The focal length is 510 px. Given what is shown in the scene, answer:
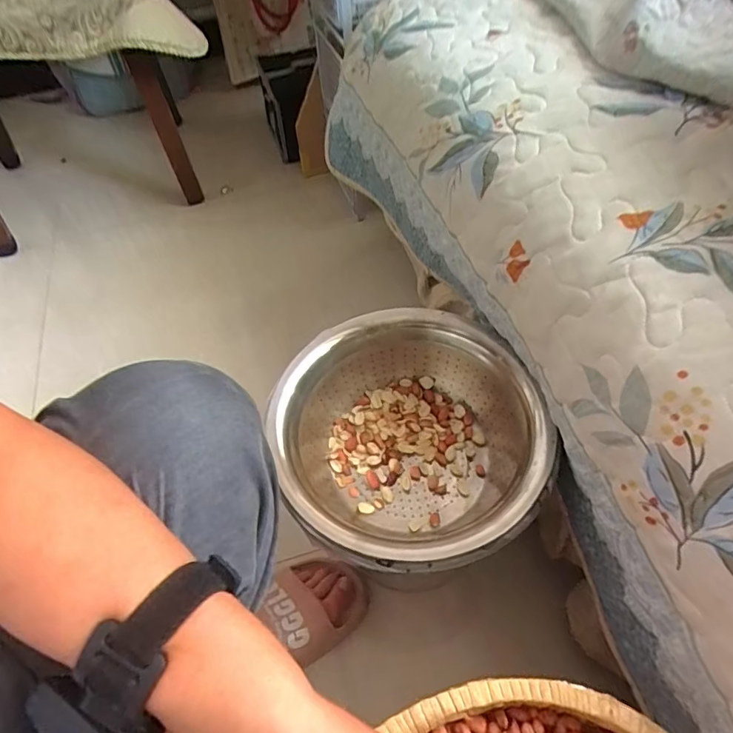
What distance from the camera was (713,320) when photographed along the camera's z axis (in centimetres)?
31.4

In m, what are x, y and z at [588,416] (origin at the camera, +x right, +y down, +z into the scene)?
(0.162, 0.037, 0.375)

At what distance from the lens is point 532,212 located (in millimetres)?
422

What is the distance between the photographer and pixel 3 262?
109.4 cm

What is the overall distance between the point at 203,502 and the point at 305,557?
386 mm

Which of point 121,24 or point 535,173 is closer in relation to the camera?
point 535,173

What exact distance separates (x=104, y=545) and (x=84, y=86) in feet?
4.884

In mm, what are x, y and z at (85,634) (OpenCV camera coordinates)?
(-124, 118, 226)

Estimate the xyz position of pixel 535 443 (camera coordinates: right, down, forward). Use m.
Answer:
(0.148, 0.067, 0.447)

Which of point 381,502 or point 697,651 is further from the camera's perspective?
point 381,502

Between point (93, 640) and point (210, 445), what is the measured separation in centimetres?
11.7

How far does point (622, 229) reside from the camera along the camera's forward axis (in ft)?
1.220

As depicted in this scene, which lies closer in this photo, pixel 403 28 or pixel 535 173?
pixel 535 173

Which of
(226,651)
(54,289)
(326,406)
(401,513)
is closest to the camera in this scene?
(226,651)

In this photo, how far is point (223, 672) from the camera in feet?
0.710

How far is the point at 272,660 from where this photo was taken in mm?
223

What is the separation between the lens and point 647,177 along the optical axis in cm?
38.3

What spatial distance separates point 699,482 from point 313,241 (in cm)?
92.3

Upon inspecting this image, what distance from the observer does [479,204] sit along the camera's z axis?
1.548 feet

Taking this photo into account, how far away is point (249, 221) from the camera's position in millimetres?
1166

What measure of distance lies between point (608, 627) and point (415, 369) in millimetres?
305

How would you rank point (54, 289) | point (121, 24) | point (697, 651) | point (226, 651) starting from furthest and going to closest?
point (54, 289)
point (121, 24)
point (697, 651)
point (226, 651)

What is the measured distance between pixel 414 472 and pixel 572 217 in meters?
0.289
